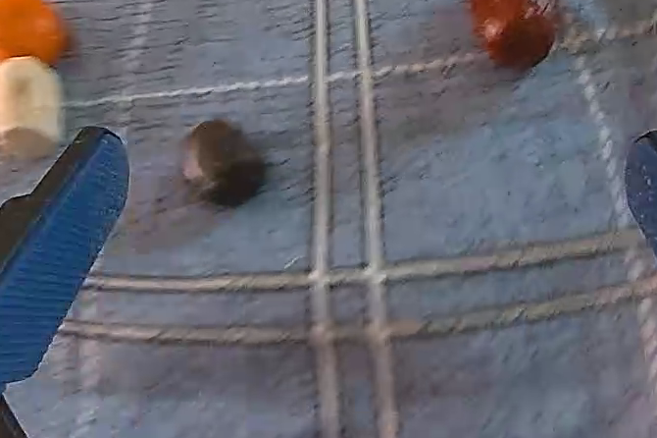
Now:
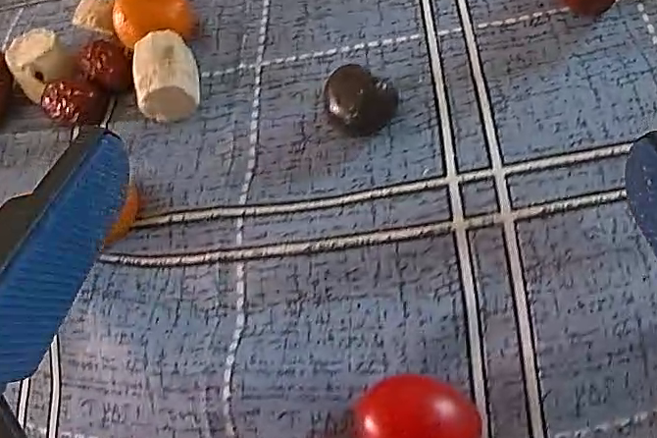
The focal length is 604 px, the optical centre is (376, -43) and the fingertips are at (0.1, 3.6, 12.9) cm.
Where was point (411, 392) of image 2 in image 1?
out of view
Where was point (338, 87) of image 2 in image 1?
[201, 145]
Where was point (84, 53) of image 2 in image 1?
out of view
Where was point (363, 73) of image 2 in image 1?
[231, 128]
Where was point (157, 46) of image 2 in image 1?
[12, 79]
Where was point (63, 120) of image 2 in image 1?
out of view
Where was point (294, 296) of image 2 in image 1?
[140, 386]
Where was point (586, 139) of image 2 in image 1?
[488, 241]
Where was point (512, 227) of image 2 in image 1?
[384, 344]
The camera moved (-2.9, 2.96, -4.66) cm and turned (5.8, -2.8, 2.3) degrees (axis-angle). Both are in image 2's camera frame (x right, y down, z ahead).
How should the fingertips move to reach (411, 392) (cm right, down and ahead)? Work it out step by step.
In image 1: out of view, so can't triangulate
Depth ≈ 12.0 cm
Right of the camera ≈ 0.8 cm
Down from the camera ≈ 10.6 cm
Offset = (right, down, depth) − fingertips = (0.8, 10.6, 12.0) − (0.1, 3.6, 12.9) = (0.7, 7.0, -0.9) cm
Would closing now pinch that exact spot? no
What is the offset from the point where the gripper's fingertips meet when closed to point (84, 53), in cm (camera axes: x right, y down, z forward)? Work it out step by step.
In image 1: out of view, so can't triangulate
Depth ≈ 24.4 cm
Right of the camera ≈ -13.0 cm
Down from the camera ≈ 4.2 cm
Offset = (right, down, depth) − fingertips = (-13.0, 4.2, 24.4) − (0.1, 3.6, 12.9) = (-13.1, 0.6, 11.5) cm
Would closing now pinch that exact spot? no
